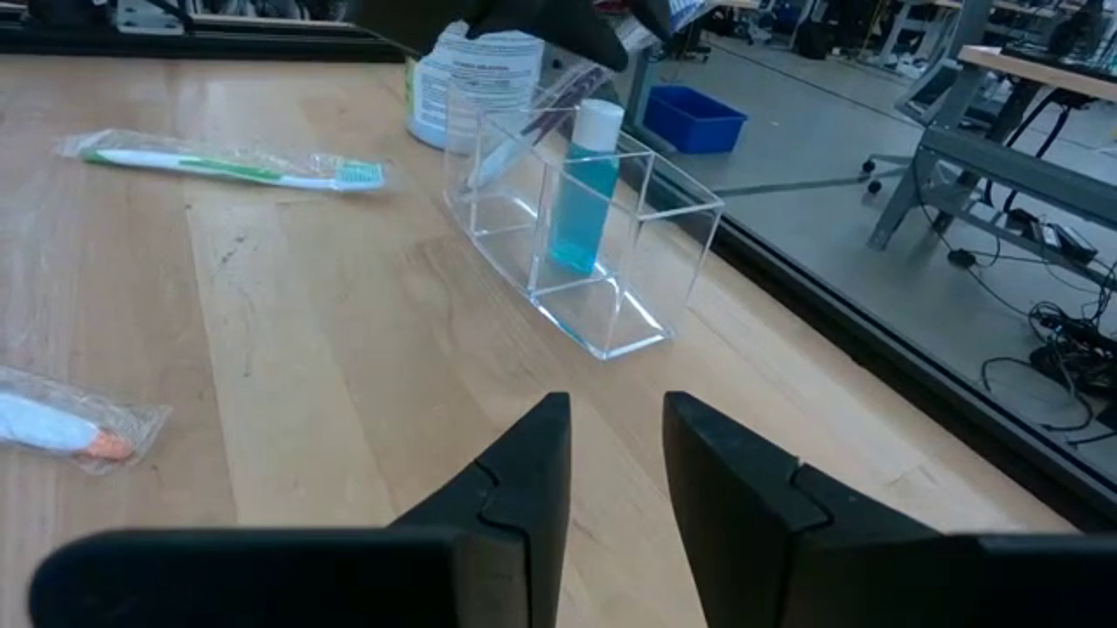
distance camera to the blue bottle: 31.4 centimeters
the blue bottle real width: 2.8 centimeters
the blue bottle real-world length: 9.7 centimeters
